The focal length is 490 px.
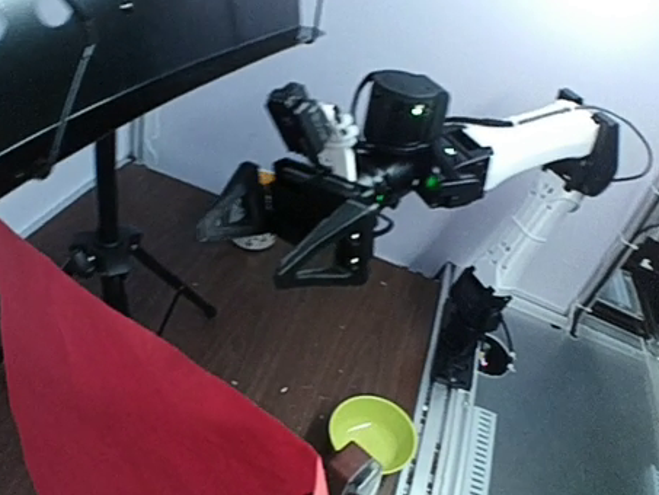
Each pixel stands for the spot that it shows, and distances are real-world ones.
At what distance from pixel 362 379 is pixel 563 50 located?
608 millimetres

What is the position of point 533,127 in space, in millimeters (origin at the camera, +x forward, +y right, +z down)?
(491, 220, -131)

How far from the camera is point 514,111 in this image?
0.771 meters

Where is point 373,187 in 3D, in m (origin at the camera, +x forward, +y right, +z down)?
(0.411, 0.037, -0.051)

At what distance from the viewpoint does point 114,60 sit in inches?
9.68

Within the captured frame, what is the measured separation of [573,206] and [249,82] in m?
0.621

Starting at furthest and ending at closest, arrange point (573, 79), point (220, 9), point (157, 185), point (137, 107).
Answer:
point (157, 185)
point (573, 79)
point (220, 9)
point (137, 107)

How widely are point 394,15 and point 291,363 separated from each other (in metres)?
0.577

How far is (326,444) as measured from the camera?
601 mm

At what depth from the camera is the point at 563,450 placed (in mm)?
665

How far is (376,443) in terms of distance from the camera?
1.983 ft

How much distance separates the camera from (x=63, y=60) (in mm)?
213

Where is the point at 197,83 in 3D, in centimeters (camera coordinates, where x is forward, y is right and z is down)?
(28.8, -8.3, -10.3)

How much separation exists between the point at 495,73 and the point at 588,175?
27.5 centimetres

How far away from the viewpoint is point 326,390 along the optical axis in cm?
66.9

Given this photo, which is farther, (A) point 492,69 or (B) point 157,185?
(B) point 157,185

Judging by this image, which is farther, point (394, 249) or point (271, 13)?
point (394, 249)

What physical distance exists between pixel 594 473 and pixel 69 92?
815mm

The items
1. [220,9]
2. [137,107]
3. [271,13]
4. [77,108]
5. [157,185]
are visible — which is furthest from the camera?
[157,185]

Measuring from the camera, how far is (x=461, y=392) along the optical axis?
0.720 m

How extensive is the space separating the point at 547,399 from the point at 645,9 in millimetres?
660

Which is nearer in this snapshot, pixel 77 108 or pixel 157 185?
pixel 77 108

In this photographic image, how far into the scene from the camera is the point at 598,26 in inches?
25.39
